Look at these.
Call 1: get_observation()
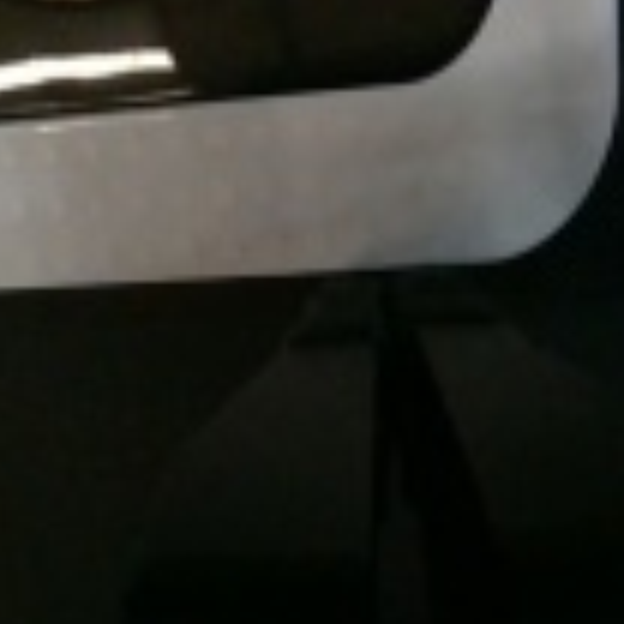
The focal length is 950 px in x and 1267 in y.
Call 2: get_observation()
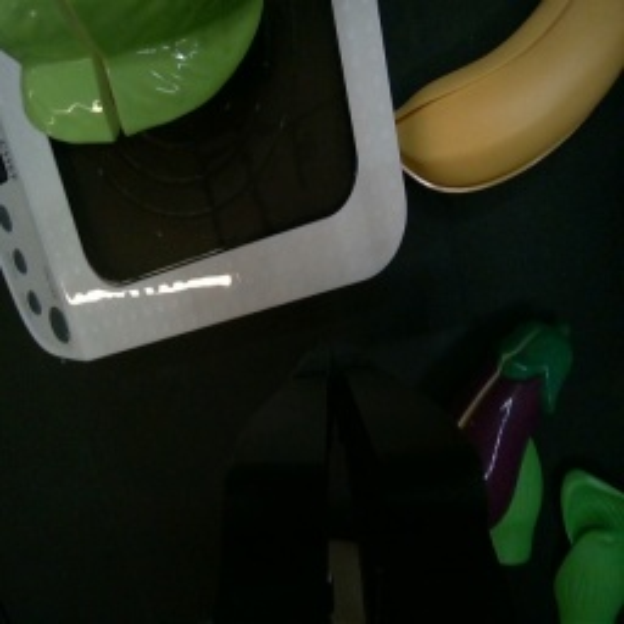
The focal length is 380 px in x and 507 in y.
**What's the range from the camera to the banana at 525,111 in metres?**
The banana at 525,111 sits about 0.122 m away.

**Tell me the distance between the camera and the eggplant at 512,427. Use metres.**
0.149 m.

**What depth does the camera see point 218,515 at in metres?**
I'd say 0.203 m.

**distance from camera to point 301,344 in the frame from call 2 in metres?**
It's about 0.176 m away.

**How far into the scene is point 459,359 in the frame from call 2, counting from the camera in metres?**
It's roughly 0.168 m from the lens.

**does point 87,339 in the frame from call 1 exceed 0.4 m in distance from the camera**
no

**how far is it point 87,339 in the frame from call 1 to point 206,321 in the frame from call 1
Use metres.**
It's about 0.023 m.

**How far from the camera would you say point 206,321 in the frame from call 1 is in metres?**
Estimated at 0.170 m.

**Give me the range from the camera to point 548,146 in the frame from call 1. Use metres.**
Roughly 0.142 m from the viewpoint.

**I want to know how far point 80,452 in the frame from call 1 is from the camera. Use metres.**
Maybe 0.184 m.

